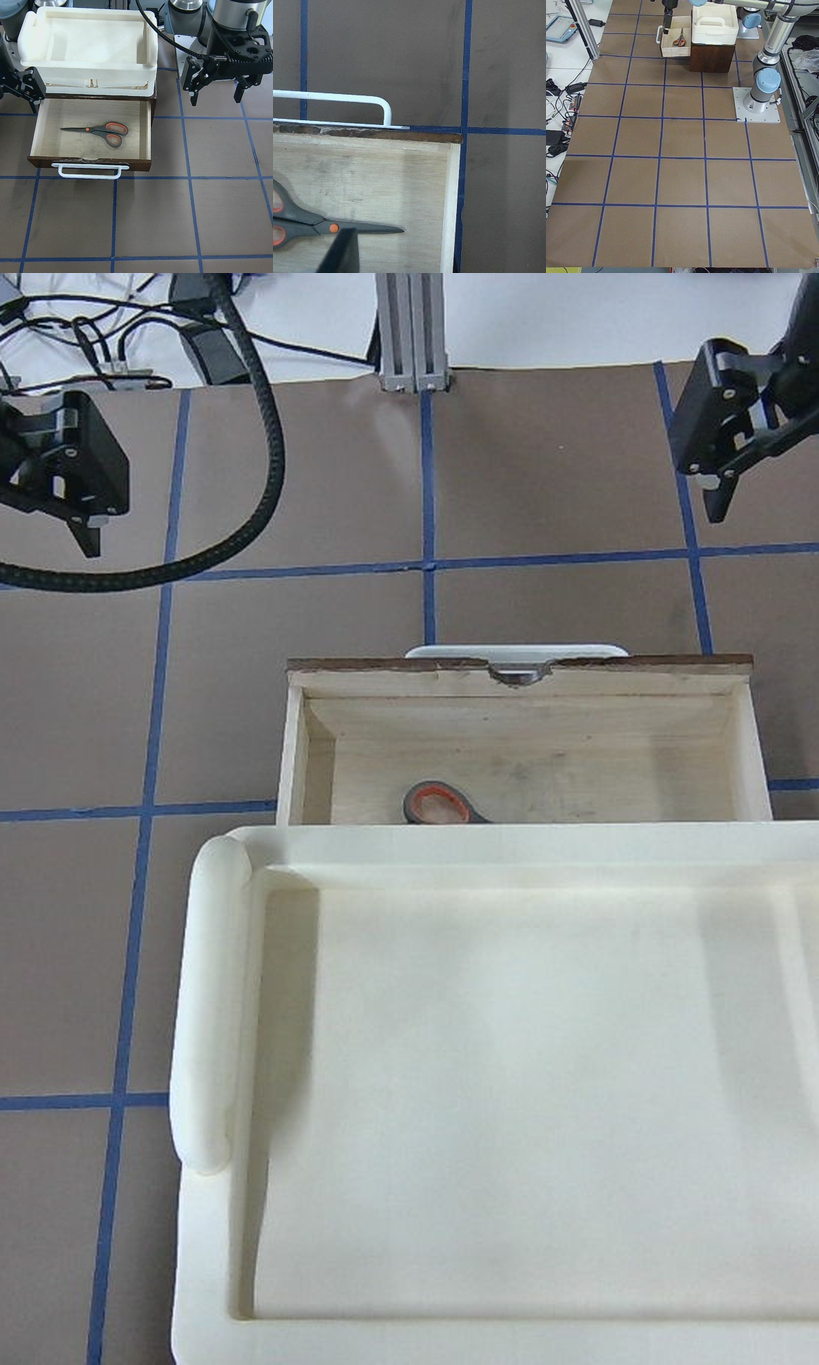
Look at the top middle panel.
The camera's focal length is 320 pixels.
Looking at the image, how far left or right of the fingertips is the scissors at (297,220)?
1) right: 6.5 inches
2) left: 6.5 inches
2
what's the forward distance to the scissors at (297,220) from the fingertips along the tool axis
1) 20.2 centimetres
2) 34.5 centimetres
1
